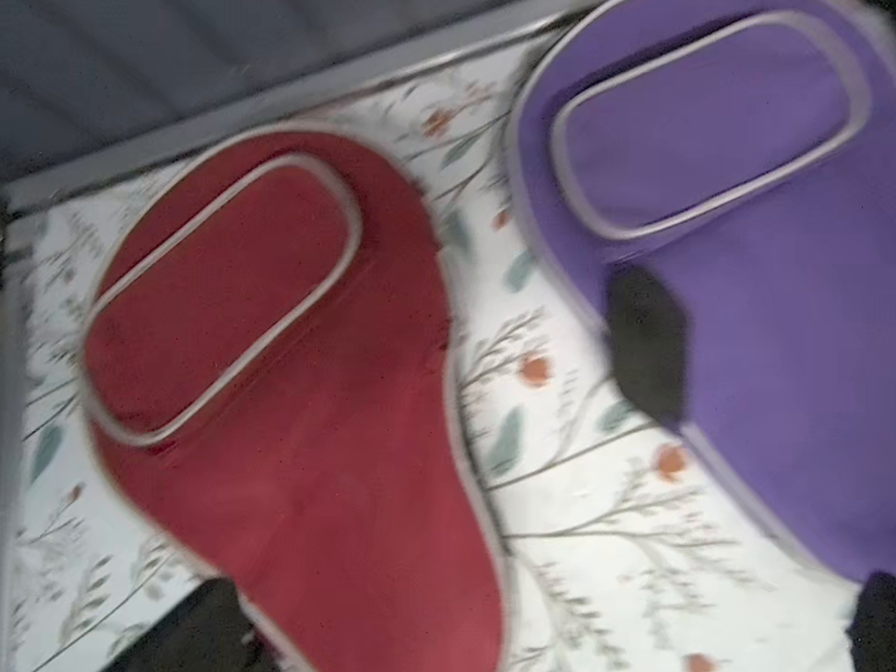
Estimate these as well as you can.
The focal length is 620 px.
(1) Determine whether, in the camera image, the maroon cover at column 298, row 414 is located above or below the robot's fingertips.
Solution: Above.
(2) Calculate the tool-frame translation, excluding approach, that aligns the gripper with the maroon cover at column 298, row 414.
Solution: Left: 0.109 m; down: 0.097 m.
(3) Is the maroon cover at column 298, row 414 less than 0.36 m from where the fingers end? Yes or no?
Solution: Yes.
